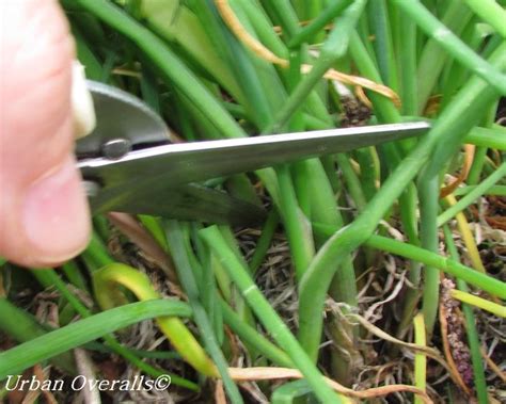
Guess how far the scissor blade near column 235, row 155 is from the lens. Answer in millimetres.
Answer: Looks like 205 mm.
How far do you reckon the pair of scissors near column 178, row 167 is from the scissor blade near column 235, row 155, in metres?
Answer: About 0.010 m apart.
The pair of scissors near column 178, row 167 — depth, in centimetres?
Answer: Around 20.5 cm.
